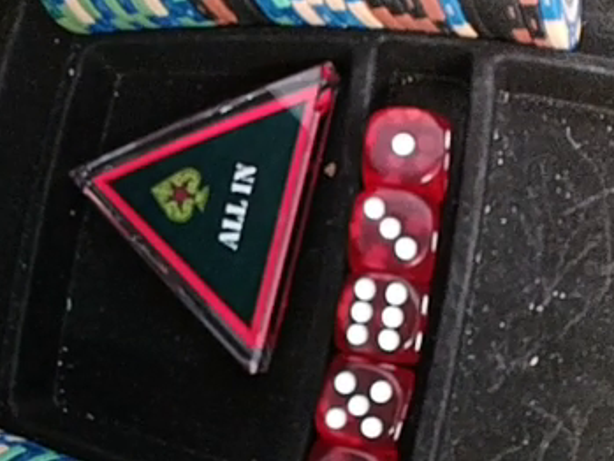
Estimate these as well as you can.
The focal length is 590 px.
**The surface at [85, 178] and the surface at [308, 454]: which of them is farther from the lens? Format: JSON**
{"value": "surface at [85, 178]"}

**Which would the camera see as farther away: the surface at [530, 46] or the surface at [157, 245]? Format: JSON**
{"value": "surface at [157, 245]"}

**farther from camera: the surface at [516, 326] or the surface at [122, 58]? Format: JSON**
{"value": "surface at [122, 58]"}

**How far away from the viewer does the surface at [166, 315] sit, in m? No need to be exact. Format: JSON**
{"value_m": 0.13}

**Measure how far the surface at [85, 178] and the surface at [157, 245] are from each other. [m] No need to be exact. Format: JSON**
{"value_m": 0.03}

